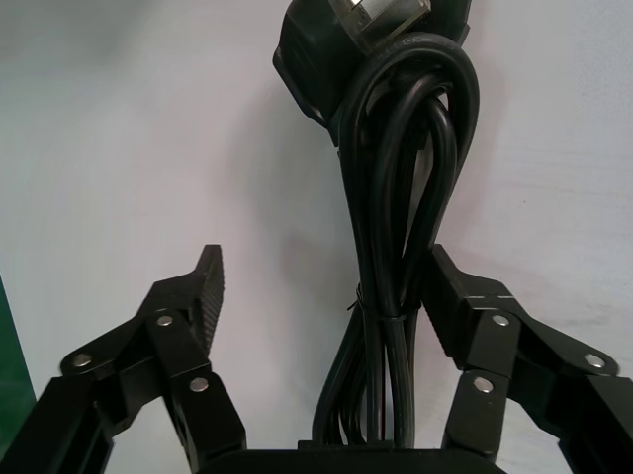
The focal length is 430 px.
Input: Estimate how far from the lens the surface at (495,267) is. Round it. Answer in a sentence.
Output: The depth at the surface at (495,267) is 6 inches.
Input: Can you measure the surface at (221,224) to the surface at (495,267)? Round it. Answer in a sentence.
Output: As the crow flies, the surface at (221,224) to the surface at (495,267) is 5 inches.
Input: Less than 5 inches from the camera: is that where the surface at (58,154) is? Answer yes or no.
Output: No.
Input: Find the distance between the surface at (424,182) and the camera. Round it. Answer in a sentence.
Output: The range from the camera to the surface at (424,182) is 6 inches.
